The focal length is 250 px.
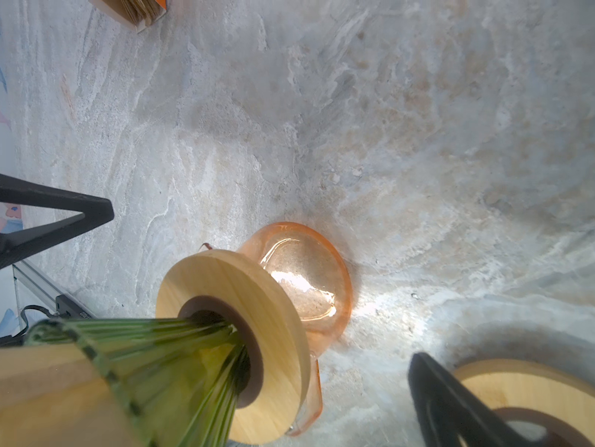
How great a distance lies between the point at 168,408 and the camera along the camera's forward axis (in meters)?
0.079

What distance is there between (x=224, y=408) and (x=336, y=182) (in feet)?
0.484

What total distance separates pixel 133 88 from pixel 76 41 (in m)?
0.122

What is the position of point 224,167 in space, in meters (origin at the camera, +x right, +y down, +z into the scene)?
(-0.070, -0.050, 0.238)

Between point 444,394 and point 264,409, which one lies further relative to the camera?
point 264,409

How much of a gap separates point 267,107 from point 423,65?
11.6 centimetres

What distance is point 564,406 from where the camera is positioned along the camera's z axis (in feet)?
0.433

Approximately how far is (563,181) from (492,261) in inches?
2.08

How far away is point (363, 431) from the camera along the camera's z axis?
0.217 meters

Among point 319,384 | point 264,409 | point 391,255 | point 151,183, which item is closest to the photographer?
point 264,409

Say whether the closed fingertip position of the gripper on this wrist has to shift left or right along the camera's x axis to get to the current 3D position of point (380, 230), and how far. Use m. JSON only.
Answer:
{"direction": "right", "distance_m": 0.063}

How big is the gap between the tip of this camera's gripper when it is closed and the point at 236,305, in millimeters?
41

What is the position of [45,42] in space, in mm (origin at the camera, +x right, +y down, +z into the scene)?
(-348, -234, 338)

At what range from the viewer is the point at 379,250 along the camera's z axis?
0.613 ft

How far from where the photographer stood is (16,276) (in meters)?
0.541

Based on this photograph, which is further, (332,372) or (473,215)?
(332,372)

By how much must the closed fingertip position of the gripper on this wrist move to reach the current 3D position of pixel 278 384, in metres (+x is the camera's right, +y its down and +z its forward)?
(-0.006, 0.021, 0.024)

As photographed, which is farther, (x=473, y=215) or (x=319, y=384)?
(x=319, y=384)

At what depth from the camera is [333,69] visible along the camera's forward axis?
0.181m

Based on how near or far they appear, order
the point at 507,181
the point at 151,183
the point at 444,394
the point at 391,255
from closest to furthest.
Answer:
1. the point at 444,394
2. the point at 507,181
3. the point at 391,255
4. the point at 151,183

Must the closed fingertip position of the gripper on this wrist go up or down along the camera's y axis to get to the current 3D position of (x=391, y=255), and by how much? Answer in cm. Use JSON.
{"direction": "up", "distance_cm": 2.9}

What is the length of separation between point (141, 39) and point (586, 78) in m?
0.352

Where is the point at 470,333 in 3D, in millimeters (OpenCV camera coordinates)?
(116, 69, 170)

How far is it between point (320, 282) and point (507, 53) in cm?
18.0

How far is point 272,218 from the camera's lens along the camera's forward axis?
0.733 feet

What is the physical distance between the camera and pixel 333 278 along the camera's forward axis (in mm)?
205

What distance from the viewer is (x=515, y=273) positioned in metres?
0.154
